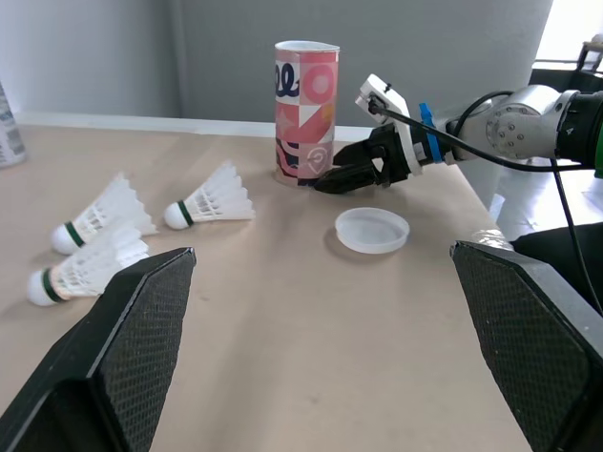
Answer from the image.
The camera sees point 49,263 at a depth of 31 centimetres.
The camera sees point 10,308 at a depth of 26 centimetres.
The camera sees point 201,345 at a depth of 24 centimetres.
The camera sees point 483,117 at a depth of 37 centimetres.
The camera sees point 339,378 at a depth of 22 centimetres.
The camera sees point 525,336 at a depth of 7 centimetres.
